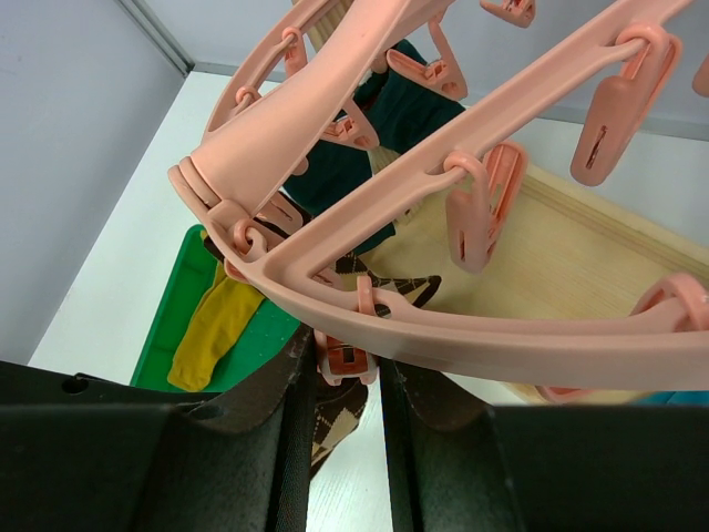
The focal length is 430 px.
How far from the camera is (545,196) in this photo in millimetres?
542

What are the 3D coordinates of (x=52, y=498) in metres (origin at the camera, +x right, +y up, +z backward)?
(-0.021, -0.016, -0.030)

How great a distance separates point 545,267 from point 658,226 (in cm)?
12.3

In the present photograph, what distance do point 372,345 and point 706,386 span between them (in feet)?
0.233

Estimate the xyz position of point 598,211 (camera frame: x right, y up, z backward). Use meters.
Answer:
(0.280, 0.064, -0.489)

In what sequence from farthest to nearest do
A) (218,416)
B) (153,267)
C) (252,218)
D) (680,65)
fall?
(153,267) > (680,65) > (252,218) > (218,416)

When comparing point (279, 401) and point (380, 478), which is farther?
point (380, 478)

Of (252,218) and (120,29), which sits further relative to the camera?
(120,29)

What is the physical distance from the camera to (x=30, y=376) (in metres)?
0.178

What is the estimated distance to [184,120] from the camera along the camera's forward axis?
81.4 centimetres

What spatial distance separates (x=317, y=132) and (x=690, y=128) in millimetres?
598

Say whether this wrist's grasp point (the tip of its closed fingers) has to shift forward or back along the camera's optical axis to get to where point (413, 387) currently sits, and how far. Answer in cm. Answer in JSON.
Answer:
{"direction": "back", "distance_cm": 6.2}

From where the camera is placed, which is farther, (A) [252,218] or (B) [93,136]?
(B) [93,136]

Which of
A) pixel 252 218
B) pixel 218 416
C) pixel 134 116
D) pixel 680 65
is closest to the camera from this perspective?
pixel 218 416

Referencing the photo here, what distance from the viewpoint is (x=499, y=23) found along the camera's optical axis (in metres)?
0.530

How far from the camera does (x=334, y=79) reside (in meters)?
0.151

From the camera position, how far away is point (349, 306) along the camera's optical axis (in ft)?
0.365

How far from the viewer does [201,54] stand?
2.783 feet

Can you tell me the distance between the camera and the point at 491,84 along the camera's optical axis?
62.6 cm

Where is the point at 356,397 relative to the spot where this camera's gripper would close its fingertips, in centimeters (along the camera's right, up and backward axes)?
(0.5, -7.4, -16.6)

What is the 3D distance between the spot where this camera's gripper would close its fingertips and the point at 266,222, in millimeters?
51

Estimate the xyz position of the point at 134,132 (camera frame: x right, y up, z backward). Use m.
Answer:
(-0.432, 0.267, -0.851)

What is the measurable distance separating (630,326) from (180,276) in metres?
0.618

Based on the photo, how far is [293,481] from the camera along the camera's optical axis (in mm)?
83

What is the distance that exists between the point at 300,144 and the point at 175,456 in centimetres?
13.2

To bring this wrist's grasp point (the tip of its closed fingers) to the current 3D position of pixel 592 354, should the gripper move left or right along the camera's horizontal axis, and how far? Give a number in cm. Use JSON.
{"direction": "right", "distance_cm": 5.0}

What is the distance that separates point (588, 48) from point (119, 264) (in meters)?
0.780
